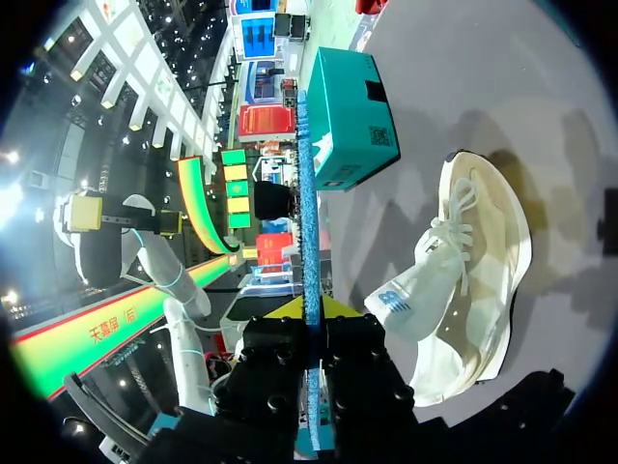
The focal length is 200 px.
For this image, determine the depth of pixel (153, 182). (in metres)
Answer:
Roughly 4.90 metres.
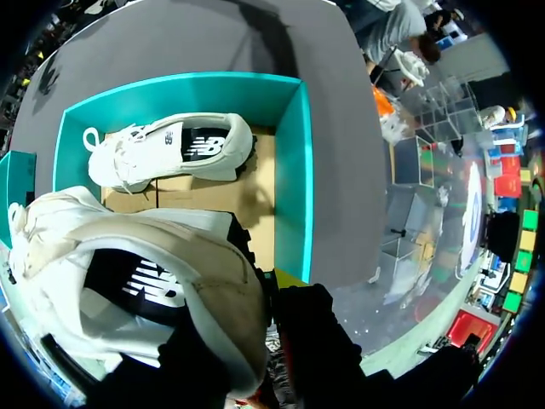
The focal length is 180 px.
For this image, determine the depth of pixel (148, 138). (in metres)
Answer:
Roughly 0.19 metres.
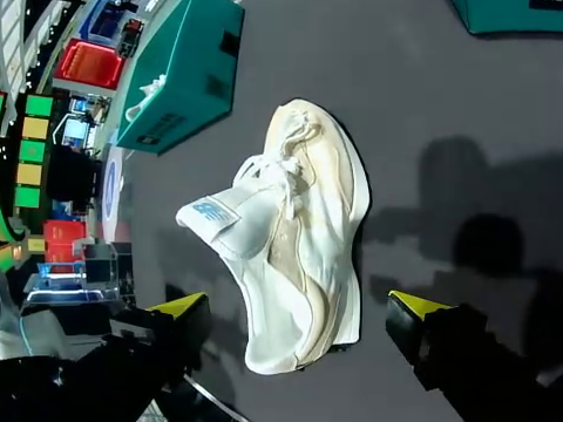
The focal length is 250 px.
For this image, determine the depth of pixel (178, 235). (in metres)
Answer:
Roughly 0.53 metres.
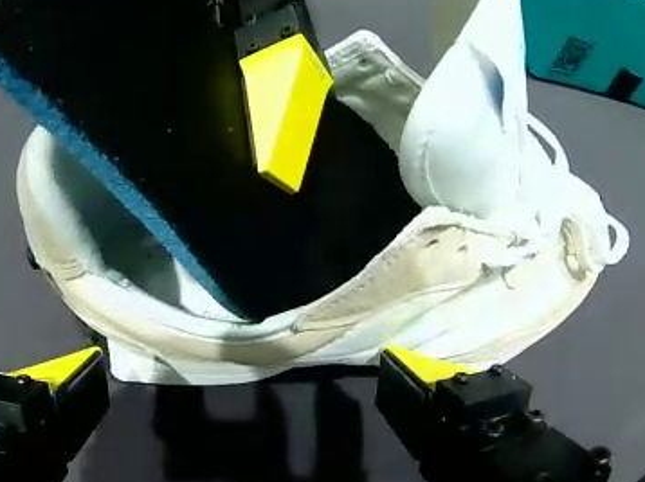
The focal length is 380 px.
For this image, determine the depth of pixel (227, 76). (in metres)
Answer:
Roughly 0.09 metres.
